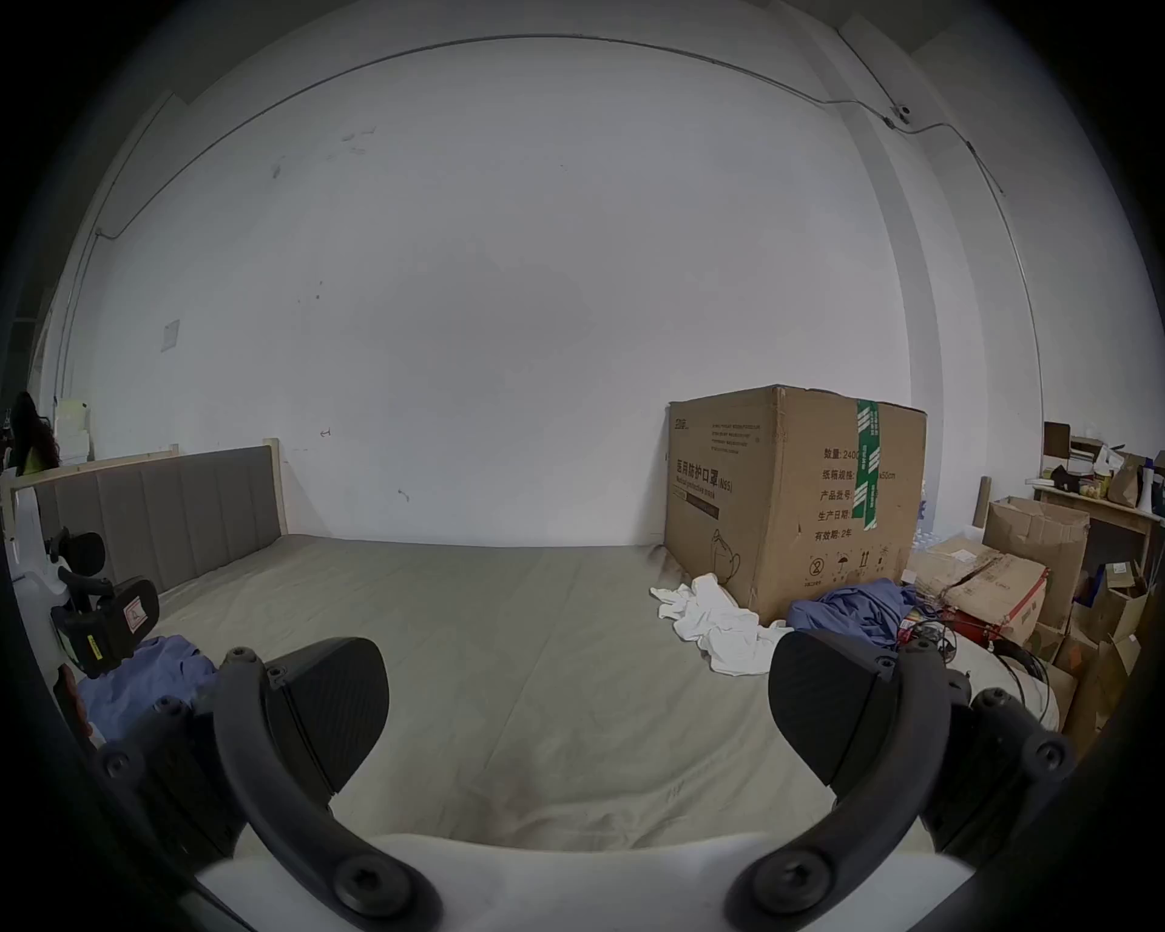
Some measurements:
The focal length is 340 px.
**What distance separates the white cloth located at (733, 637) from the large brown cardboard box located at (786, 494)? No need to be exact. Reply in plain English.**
roughly 278 mm

